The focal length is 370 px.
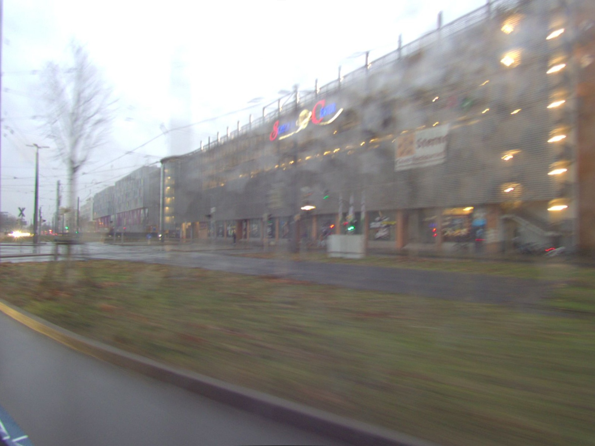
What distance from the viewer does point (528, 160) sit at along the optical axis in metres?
33.1

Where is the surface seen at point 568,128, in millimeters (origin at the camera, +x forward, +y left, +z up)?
(33311, -23643, 8064)

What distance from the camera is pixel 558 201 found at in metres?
34.2

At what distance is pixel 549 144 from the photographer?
104 ft

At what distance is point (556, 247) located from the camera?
30925 mm

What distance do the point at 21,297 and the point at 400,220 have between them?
135ft

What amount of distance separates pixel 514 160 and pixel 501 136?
10.2 feet

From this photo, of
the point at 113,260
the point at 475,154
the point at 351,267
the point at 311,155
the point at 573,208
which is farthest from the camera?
the point at 311,155

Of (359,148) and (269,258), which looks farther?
(359,148)

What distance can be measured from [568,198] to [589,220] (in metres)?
4.14

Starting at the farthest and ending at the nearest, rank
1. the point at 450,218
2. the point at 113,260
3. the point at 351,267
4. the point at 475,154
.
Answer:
the point at 450,218, the point at 475,154, the point at 113,260, the point at 351,267

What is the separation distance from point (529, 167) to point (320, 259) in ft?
71.5

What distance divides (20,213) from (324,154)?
4181cm

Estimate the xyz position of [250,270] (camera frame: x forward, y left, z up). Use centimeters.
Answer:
(1654, 208, -207)

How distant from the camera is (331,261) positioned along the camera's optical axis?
889 inches

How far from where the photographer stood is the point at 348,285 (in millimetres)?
11573

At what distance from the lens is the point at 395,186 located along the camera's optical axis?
45358 millimetres

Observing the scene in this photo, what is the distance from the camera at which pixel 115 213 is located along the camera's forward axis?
4978cm

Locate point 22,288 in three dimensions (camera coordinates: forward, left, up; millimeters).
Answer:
(9243, 7037, -1633)

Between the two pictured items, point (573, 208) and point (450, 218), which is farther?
point (450, 218)

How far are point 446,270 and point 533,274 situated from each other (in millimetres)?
3166

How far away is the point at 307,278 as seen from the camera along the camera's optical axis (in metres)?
13.3
